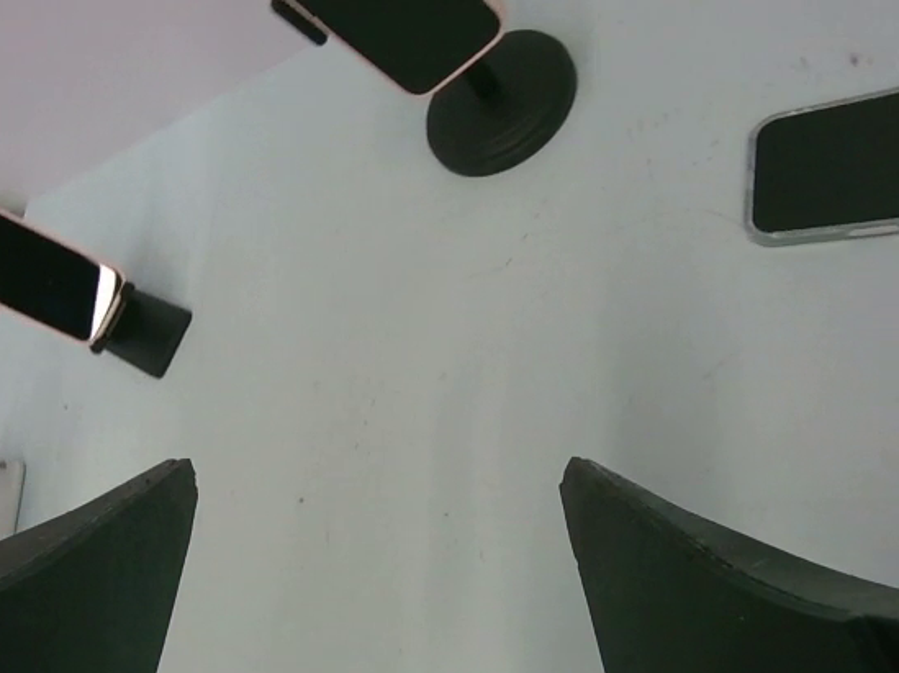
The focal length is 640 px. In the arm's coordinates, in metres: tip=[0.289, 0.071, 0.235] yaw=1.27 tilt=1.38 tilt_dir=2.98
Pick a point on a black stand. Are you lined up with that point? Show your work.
Black stand: at (493, 118)
Going straight down, the gripper lands at: (632, 590)
Gap right in the image ≈ -0.033 m
Gap up in the image ≈ 0.312 m
Image right, in the arm's axes = (cos(yaw), sin(yaw)) = (cos(1.27), sin(1.27)) = (0.296, 0.955)
Image up, in the arm's axes = (-sin(yaw), cos(yaw)) = (-0.955, 0.296)
Move = gap right * image right + gap up * image up = -0.033 * (0.296, 0.955) + 0.312 * (-0.955, 0.296) = (-0.308, 0.061) m
Target = tip + move = (0.289, 0.071) + (-0.308, 0.061) = (-0.019, 0.132) m
Length of the move = sqrt((-0.308)^2 + 0.061^2) = 0.314 m
Lined up (within 0.02 m)? 0.314 >= 0.02, so no
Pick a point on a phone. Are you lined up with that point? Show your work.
Phone: at (824, 162)
Going straight down, the gripper lands at: (632, 590)
Gap right in the image ≈ 0.130 m
Gap up in the image ≈ 0.192 m
Image right, in the arm's axes = (cos(yaw), sin(yaw)) = (cos(1.27), sin(1.27)) = (0.296, 0.955)
Image up, in the arm's axes = (-sin(yaw), cos(yaw)) = (-0.955, 0.296)
Move = gap right * image right + gap up * image up = 0.130 * (0.296, 0.955) + 0.192 * (-0.955, 0.296) = (-0.145, 0.181) m
Target = tip + move = (0.289, 0.071) + (-0.145, 0.181) = (0.144, 0.252) m
Length of the move = sqrt((-0.145)^2 + 0.181^2) = 0.232 m
Lined up (within 0.02 m)? 0.232 >= 0.02, so no
